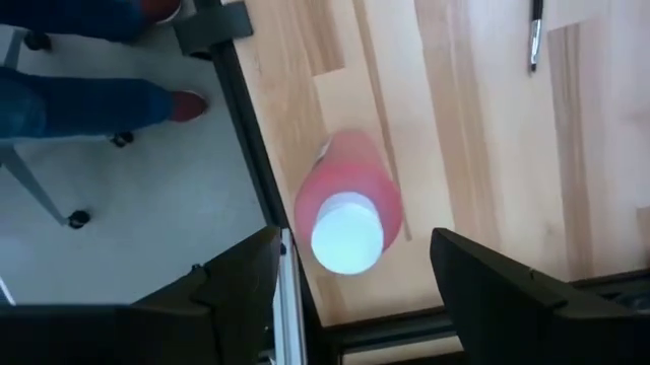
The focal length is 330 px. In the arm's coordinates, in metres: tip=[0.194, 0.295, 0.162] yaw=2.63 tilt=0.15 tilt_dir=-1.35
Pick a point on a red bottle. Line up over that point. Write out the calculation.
Red bottle: pixel (348, 201)
Where the gripper would land: (357, 225)
Offset right in the picture ≈ -0.004 m
Offset up in the picture ≈ 0.007 m
Picture right, in the arm's axes = (cos(yaw), sin(yaw)) = (cos(2.63), sin(2.63)) = (-0.872, 0.490)
Picture up, in the arm's axes = (-sin(yaw), cos(yaw)) = (-0.490, -0.872)
Move = offset right × picture right + offset up × picture up = -0.004 × (-0.872, 0.490) + 0.007 × (-0.490, -0.872) = (0.000, -0.008) m
New position = tip + move = (0.194, 0.295) + (0.000, -0.008) = (0.194, 0.287) m
Distance to move = √(0.000² + (-0.008)²) = 0.008 m
Lined up before the move (within 0.02 m)? 0.008 < 0.02, so yes
